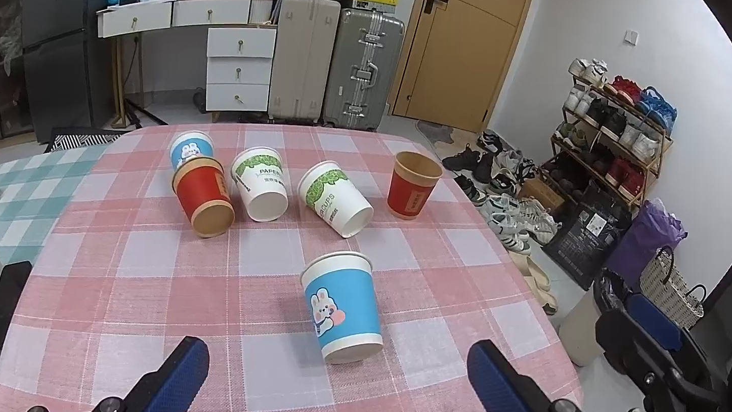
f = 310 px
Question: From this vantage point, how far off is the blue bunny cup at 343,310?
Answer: 0.258 m

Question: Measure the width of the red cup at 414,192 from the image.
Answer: 0.062 m

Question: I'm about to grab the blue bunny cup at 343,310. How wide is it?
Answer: 0.059 m

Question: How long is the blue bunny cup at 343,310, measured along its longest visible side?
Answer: 0.100 m

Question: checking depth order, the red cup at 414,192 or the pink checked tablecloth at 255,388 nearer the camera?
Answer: the pink checked tablecloth

